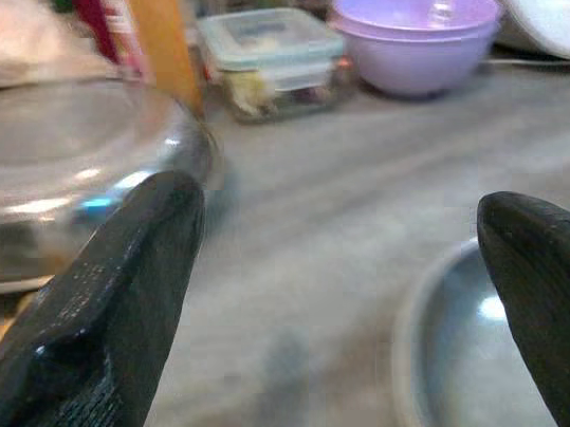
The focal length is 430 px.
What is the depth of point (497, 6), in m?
0.37
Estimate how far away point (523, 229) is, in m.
0.08
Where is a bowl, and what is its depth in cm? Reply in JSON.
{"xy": [385, 10], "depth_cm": 42.2}
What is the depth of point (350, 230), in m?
0.23
